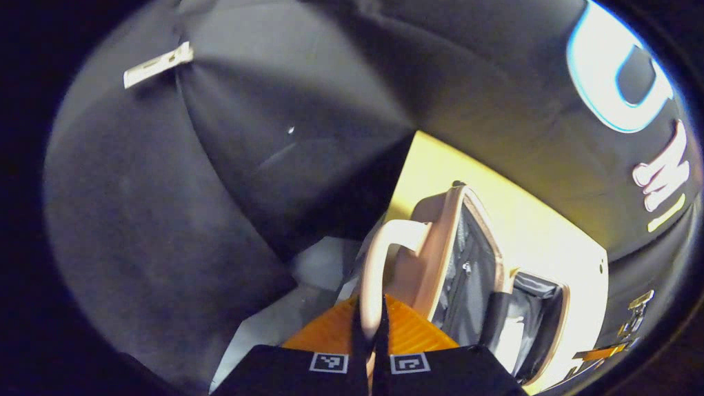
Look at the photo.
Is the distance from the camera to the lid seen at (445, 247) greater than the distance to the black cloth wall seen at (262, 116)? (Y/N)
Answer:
N
